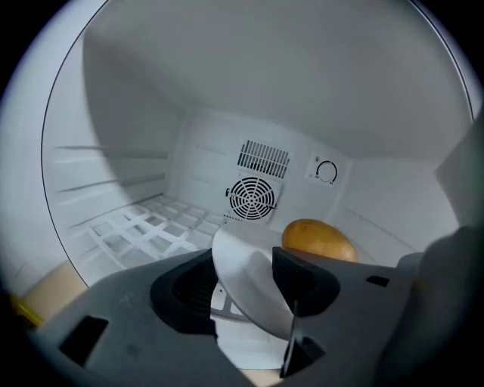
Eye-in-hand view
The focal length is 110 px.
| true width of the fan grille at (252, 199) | 7.4 cm |
